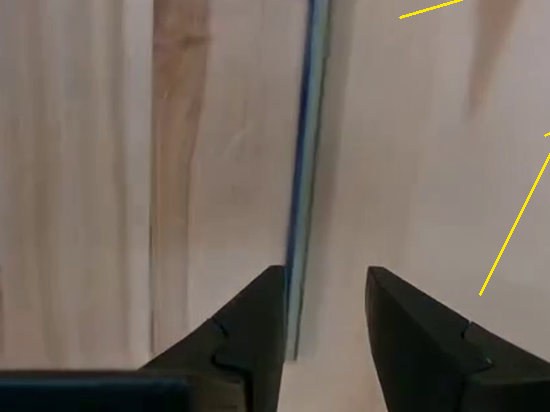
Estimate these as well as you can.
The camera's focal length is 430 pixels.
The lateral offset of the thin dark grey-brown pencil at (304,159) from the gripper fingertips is 0.007 metres to the left.
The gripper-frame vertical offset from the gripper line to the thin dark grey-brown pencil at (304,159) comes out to 0.023 metres up.
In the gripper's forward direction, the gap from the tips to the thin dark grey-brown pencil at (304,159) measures 0.046 metres.
